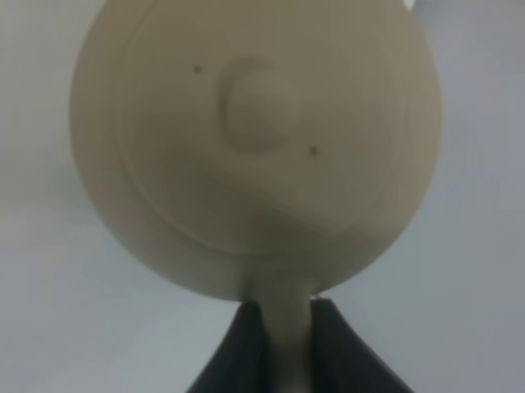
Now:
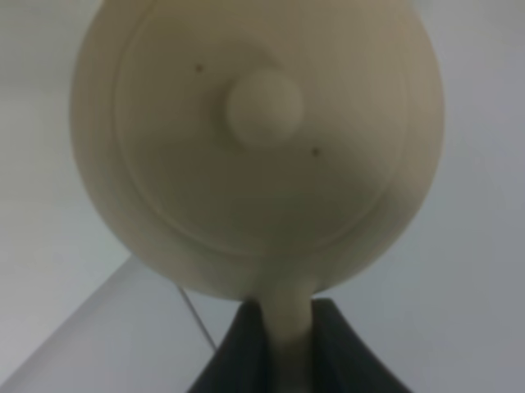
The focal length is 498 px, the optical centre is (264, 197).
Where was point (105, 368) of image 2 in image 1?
out of view
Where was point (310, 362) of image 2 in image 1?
on the gripper
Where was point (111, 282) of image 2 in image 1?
hidden
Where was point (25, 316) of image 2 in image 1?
[193, 361]
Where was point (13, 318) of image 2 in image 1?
[182, 364]
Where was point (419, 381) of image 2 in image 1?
out of view
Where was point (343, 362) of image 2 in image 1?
on the gripper
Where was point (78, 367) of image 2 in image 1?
out of view
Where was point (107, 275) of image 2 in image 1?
hidden
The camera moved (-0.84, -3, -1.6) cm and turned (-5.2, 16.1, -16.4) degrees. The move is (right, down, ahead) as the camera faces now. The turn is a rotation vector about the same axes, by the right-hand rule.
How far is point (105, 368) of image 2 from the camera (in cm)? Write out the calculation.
Match in image 1: out of view, so can't triangulate
Depth ≈ 37.2 cm
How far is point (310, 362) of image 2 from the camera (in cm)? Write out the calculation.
Match in image 1: it moves with the camera, so can't triangulate
Depth ≈ 11.1 cm
